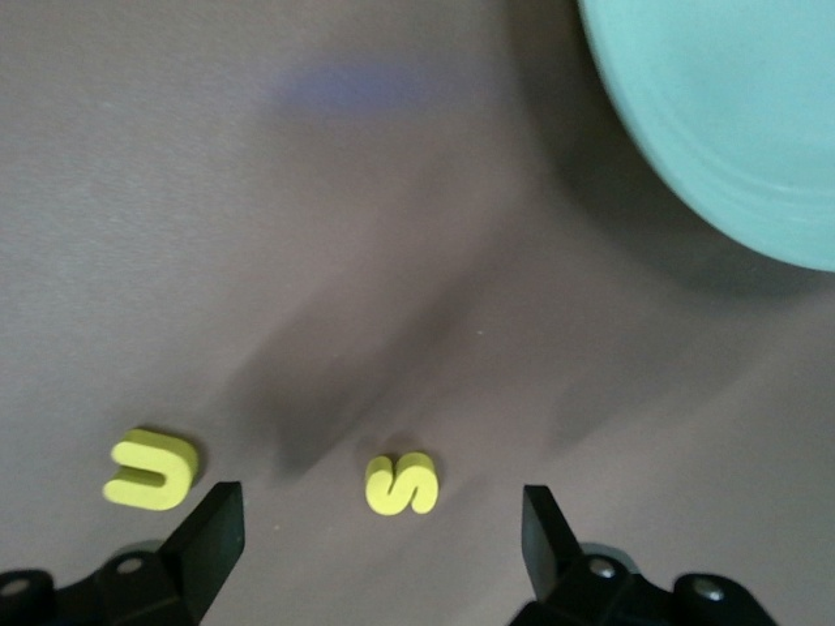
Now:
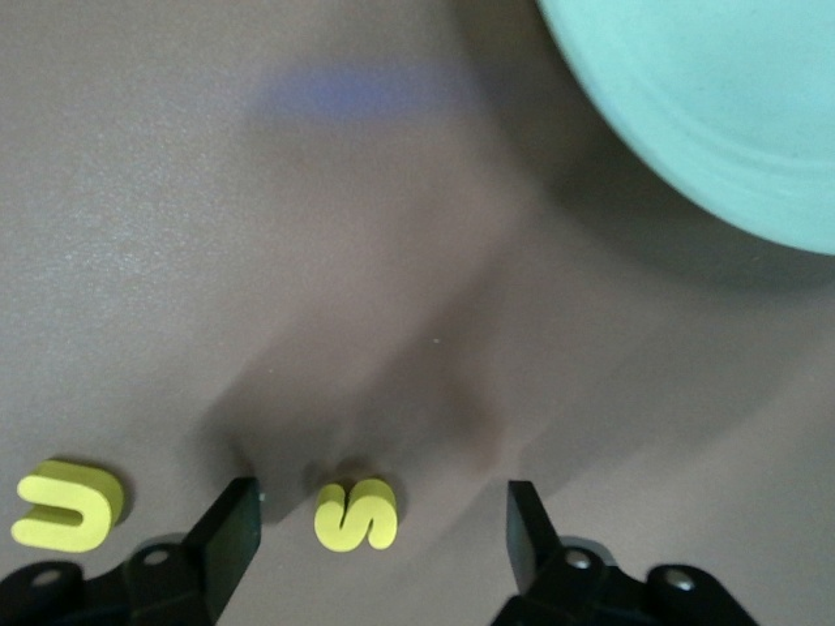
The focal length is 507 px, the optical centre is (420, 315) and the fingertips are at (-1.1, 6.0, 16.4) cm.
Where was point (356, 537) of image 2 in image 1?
[402, 503]
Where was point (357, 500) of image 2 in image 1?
[404, 470]
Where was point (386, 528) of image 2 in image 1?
[428, 496]
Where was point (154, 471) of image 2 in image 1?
[222, 441]
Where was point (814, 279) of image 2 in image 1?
[803, 289]
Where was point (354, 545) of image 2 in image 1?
[399, 510]
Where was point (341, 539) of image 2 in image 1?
[388, 504]
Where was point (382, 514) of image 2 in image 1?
[425, 483]
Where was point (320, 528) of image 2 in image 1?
[370, 494]
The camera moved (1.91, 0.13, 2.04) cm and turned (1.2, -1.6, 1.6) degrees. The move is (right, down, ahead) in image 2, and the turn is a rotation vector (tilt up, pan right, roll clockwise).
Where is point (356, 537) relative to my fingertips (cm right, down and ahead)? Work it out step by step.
In image 1: (402, 503)
Lens distortion: small
Corrected for the turn = (402, 503) rotated by (-1.2, 1.6, -1.6) degrees = (422, 515)
Shift in x = 422 − 356 = 66 px
Pixels from centre = 422 − 420 = 2 px
Depth = (focal length × move right − pixels from centre × move ahead) / shift = (507 × 1.91 − 2 × 2.04) / 66 = (968.37 − 4.08) / 66 = 964.29 / 66 = 14.6 cm
Right of the camera = (x − centre x) × depth / focal length = (356 − 420) × 14.6 / 507 = -1.8 cm
Down from the camera = (y − centre y) × depth / focal length = (537 − 315) × 14.6 / 507 = 6.4 cm
Offset = (right, down, depth) − fingertips = (-1.8, 6.4, 14.6) − (-1.1, 6.0, 16.4) = (-0.7, 0.4, -1.8) cm
Would closing now pinch that exact spot? yes
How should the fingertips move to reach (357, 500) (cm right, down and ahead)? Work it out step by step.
In image 1: (404, 470)
Lens distortion: small
Corrected for the turn = (404, 470) rotated by (-1.2, 1.6, -1.6) degrees = (423, 482)
Shift in x = 423 − 357 = 66 px
Pixels from centre = 423 − 420 = 3 px
Depth = (focal length × move right − pixels from centre × move ahead) / shift = (507 × 1.91 − 3 × 2.04) / 66 = (968.37 − 6.12) / 66 = 962.25 / 66 = 14.6 cm
Right of the camera = (x − centre x) × depth / focal length = (357 − 420) × 14.6 / 507 = -1.8 cm
Down from the camera = (y − centre y) × depth / focal length = (500 − 315) × 14.6 / 507 = 5.3 cm
Offset = (right, down, depth) − fingertips = (-1.8, 5.3, 14.6) − (-1.1, 6.0, 16.4) = (-0.7, -0.7, -1.8) cm
Would closing now pinch that exact spot? yes
